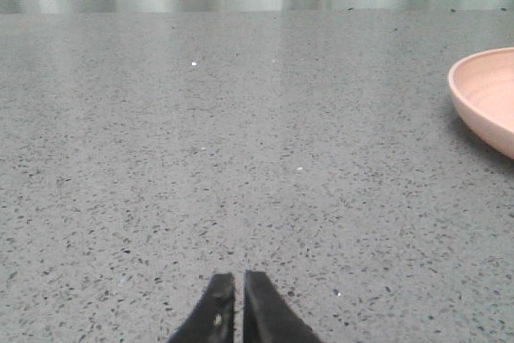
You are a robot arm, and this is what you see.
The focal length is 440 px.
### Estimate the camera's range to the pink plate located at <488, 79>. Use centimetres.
32.7

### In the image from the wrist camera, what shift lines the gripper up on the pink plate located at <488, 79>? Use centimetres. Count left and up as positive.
(-18.6, +3.9)

